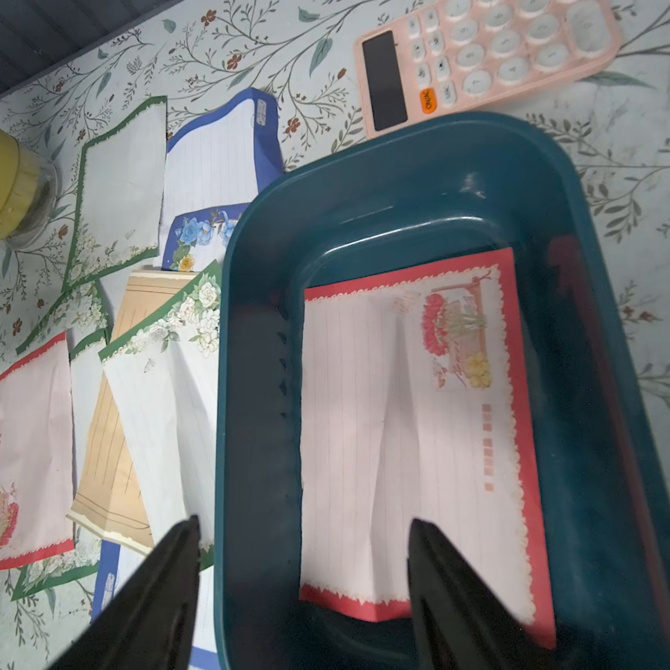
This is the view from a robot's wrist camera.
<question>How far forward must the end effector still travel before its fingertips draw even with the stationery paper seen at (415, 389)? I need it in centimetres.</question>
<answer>Approx. 11.0 cm</answer>
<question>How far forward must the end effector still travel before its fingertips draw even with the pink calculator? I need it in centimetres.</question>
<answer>Approx. 21.4 cm</answer>
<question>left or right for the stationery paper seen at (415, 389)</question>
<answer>Right</answer>
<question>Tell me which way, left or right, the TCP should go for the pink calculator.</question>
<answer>Right</answer>
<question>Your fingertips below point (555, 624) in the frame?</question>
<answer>No</answer>
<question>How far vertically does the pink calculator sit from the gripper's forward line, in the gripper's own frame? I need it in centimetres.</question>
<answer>12.6 cm up</answer>
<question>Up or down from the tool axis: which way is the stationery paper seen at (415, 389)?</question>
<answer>Down</answer>
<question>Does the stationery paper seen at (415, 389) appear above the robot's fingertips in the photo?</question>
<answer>Yes</answer>
